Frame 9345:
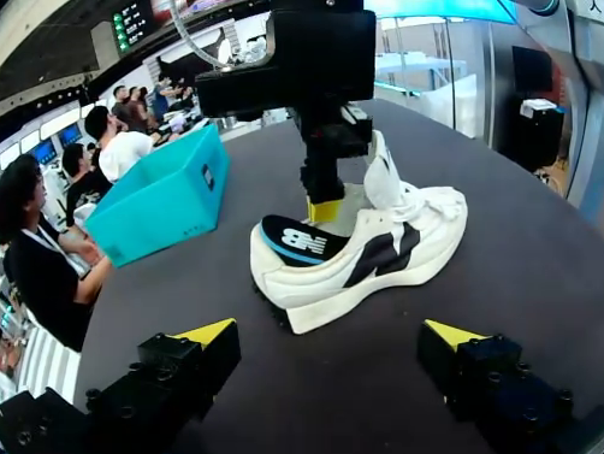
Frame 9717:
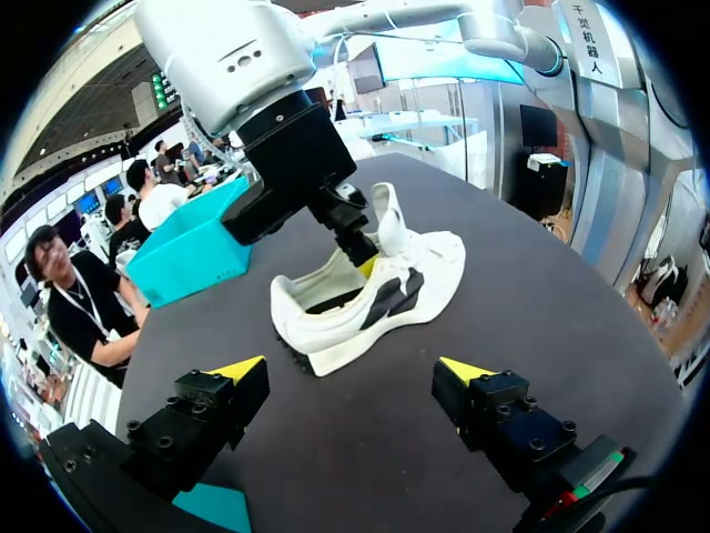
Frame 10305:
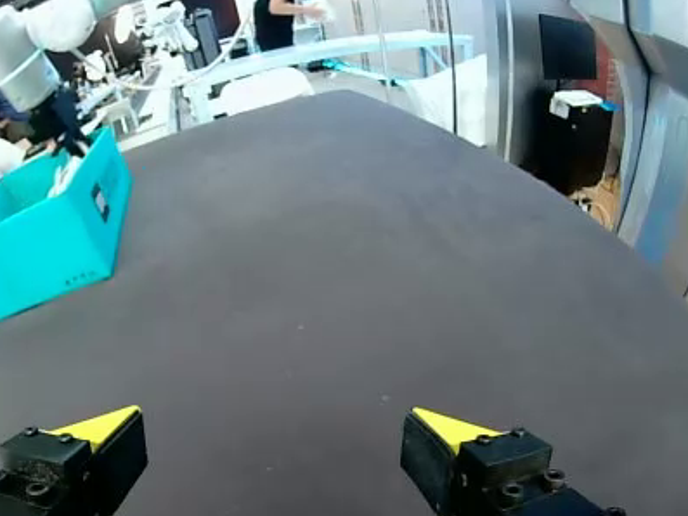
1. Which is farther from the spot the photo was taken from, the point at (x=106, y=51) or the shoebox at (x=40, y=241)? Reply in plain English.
When the point at (x=106, y=51) and the shoebox at (x=40, y=241) are compared by camera distance, the farther is the point at (x=106, y=51).
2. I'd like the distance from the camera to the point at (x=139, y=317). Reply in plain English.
The point at (x=139, y=317) appears at a camera distance of 35.6 cm.
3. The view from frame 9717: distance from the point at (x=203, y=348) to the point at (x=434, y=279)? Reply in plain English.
The point at (x=203, y=348) and the point at (x=434, y=279) sit about 37.7 cm from each other.
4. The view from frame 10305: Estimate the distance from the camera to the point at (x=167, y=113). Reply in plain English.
The range from the camera to the point at (x=167, y=113) is 249.5 cm.
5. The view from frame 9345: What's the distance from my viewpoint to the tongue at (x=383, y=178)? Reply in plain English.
The picture puts the tongue at (x=383, y=178) at a depth of 21.2 cm.
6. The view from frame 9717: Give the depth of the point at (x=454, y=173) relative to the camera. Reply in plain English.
The point at (x=454, y=173) lies at roughly 197.1 cm from the camera.
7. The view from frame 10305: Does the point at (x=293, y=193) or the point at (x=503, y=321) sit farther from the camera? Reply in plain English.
For the point at (x=293, y=193) versus the point at (x=503, y=321), the deeper object is the point at (x=293, y=193).
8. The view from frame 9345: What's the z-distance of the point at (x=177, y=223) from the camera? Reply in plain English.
The camera's distance to the point at (x=177, y=223) comes out to 46.3 cm.
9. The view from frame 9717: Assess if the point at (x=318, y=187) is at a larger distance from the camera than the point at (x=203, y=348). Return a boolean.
false
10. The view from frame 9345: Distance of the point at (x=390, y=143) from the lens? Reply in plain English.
The point at (x=390, y=143) is at a depth of 58.4 cm.
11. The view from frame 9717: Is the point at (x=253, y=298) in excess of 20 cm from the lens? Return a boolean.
true
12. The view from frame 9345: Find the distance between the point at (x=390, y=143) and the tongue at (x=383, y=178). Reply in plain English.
Taking depth into account, the point at (x=390, y=143) and the tongue at (x=383, y=178) are 43.2 cm apart.
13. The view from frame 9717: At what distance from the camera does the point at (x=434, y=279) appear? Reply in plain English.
The point at (x=434, y=279) has a depth from the camera of 28.3 cm.
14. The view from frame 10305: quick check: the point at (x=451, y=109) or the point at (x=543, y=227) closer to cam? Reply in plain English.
In the depth comparison of the point at (x=451, y=109) and the point at (x=543, y=227), the closer one is the point at (x=543, y=227).
